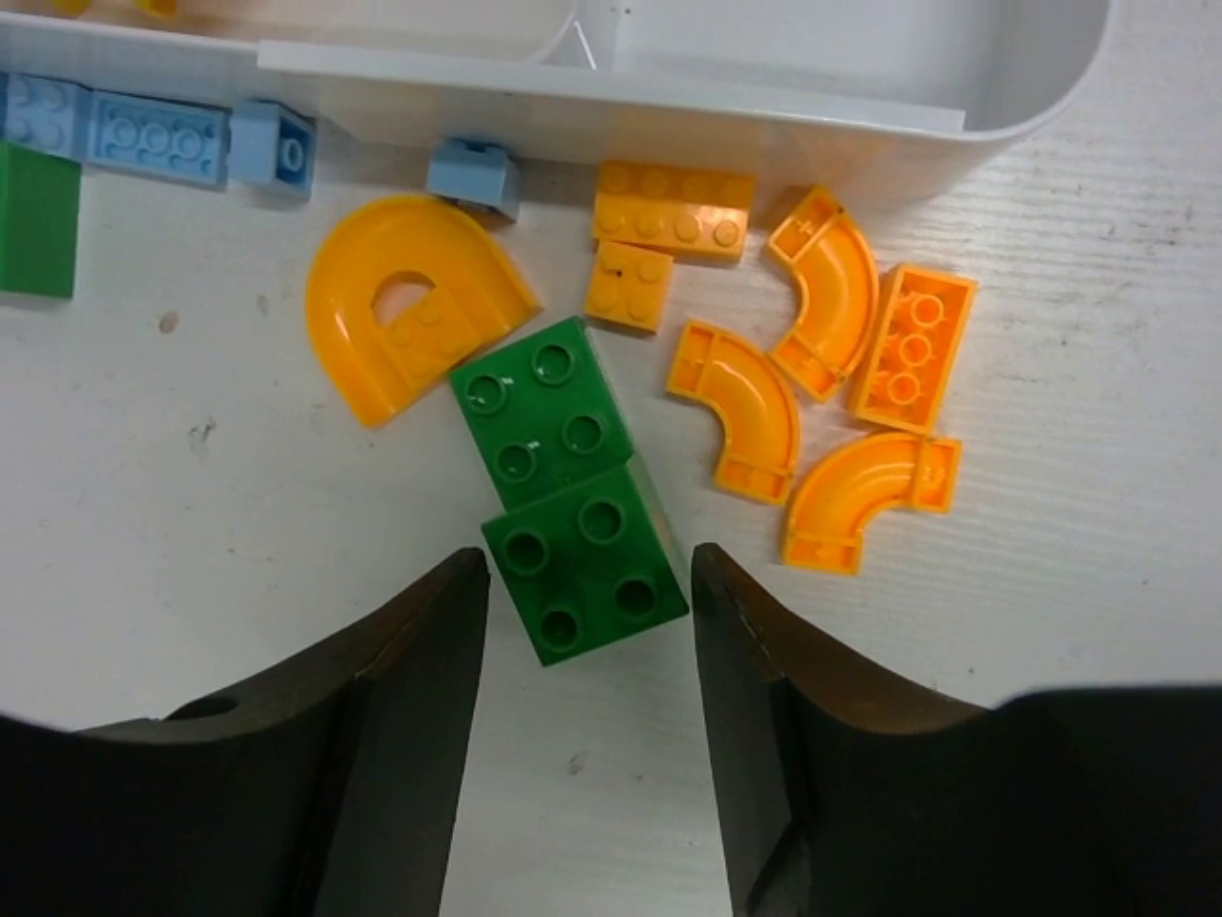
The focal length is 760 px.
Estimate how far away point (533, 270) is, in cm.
16.8
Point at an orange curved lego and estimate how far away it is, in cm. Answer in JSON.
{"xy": [718, 371], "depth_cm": 16.0}
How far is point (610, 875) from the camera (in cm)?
18.5
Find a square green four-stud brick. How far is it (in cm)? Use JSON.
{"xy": [537, 402], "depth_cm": 15.8}
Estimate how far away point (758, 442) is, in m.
0.162
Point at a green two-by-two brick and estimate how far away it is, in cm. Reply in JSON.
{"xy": [579, 545], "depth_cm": 15.1}
